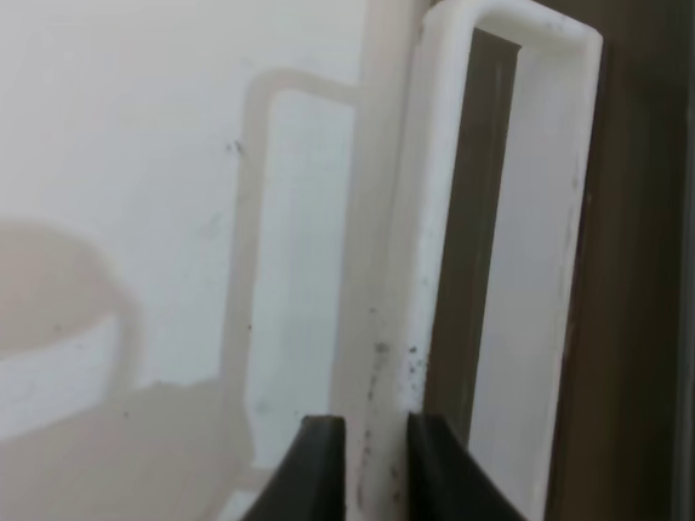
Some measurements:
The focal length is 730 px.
### What's the distance from my viewpoint to the spot at pixel column 186, row 28, in cm? Tell me briefly.
About 16.9 cm.

### What is the depth value of the spot at pixel column 84, row 35, in cm? Tell me briefly.
It's roughly 15.8 cm from the lens.

### I'd like the distance from the camera to the spot at pixel column 177, row 27. Answer in cm. Tell me briefly.
Around 16.8 cm.

### The spot at pixel column 302, row 5 is less than 30 cm from camera, true?
Yes.

### Give me the range from the camera to the spot at pixel column 319, row 171. Answer in cm. Tell me briefly.
Estimated at 18.6 cm.

### Find the depth of the spot at pixel column 272, row 10. Answer in cm. Tell me briefly.
Its depth is about 18.0 cm.

### The spot at pixel column 300, row 72 — depth, in cm? Tell me briefly.
Somewhere near 18.4 cm.

